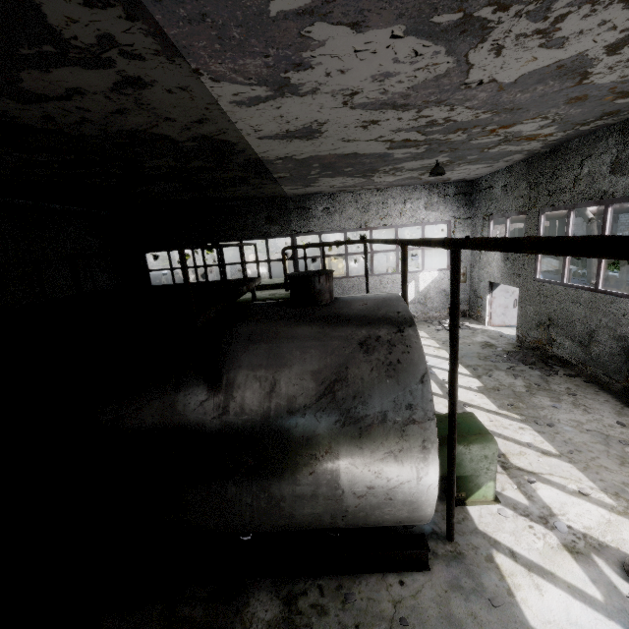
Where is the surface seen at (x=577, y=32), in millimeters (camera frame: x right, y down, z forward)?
(3270, -3503, 3912)

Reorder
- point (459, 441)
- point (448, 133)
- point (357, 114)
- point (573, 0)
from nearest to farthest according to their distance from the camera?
point (573, 0) < point (459, 441) < point (357, 114) < point (448, 133)

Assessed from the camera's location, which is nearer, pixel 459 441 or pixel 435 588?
pixel 435 588

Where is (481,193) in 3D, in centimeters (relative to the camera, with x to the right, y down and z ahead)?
(776, -565, 1465)

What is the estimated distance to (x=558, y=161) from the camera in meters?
9.82

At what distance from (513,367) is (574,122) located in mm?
7038

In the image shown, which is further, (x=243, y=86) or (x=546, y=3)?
(x=243, y=86)

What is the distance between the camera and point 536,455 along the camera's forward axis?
6.48 metres

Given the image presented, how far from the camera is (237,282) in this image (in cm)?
622

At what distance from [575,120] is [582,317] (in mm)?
5386

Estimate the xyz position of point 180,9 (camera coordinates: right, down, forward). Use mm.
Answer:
(-1275, -2900, 2988)

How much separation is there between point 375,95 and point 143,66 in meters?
3.43

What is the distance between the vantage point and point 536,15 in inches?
138

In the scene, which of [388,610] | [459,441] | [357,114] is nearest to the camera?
[388,610]

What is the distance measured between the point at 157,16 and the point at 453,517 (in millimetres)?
7161

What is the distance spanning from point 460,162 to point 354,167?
3.89 m

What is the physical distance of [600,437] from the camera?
269 inches

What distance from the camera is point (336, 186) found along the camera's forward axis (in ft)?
45.2

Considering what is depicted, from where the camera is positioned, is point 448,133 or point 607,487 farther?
point 448,133

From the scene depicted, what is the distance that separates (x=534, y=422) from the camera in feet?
24.8

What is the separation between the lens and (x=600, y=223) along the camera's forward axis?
1426 inches

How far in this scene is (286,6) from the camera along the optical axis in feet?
10.1

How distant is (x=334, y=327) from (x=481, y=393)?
22.7ft
